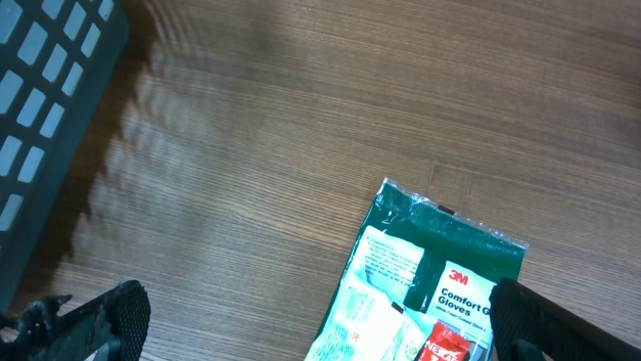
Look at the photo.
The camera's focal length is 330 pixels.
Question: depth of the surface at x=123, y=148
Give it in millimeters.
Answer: That's 302 millimeters.

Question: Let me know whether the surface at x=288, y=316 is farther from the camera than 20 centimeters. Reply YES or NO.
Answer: YES

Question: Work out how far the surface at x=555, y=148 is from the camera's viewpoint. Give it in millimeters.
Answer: Close to 315 millimeters.

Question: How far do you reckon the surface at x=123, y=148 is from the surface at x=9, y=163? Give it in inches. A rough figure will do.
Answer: Just about 3 inches.

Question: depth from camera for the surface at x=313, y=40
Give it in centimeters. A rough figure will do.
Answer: I'd say 34 centimeters.

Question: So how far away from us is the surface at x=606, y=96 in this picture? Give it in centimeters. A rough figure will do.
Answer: Roughly 33 centimeters from the viewpoint.

